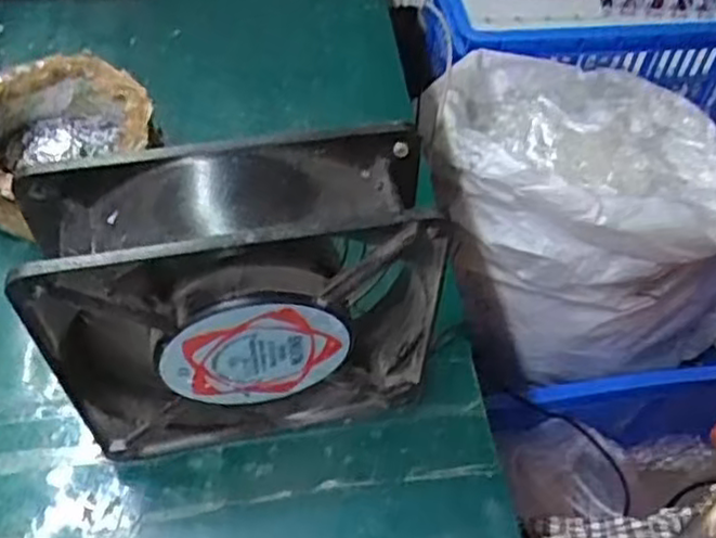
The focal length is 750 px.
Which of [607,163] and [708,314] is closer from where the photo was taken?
[607,163]

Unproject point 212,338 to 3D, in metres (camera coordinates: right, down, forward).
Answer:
(-0.044, 0.021, 0.231)

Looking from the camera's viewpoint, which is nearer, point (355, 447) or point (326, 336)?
point (326, 336)

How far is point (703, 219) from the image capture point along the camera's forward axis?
2.743ft

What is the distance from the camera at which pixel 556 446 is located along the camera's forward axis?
0.887m

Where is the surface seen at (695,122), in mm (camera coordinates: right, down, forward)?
(466, -202, 1015)

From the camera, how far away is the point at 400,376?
28.6 centimetres

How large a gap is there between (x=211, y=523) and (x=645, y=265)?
0.677 metres

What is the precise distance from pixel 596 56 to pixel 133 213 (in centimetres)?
98.6

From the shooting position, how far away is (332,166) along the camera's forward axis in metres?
0.228

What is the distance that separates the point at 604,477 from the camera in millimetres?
889

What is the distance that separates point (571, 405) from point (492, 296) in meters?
0.159

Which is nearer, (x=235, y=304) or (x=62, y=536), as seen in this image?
(x=235, y=304)

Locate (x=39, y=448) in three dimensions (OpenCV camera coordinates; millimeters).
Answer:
(-119, 67, 287)

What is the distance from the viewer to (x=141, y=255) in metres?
0.194

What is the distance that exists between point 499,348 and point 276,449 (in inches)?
27.17

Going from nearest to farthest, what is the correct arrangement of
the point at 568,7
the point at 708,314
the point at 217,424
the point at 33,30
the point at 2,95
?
the point at 217,424, the point at 2,95, the point at 33,30, the point at 708,314, the point at 568,7

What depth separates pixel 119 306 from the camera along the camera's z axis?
0.686 feet

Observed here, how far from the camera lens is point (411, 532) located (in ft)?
0.898

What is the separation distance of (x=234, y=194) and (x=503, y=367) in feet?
2.616

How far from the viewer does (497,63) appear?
3.200 ft

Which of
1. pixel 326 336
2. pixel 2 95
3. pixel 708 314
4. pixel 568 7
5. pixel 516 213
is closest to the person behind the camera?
pixel 326 336

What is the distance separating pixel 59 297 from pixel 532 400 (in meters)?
0.739
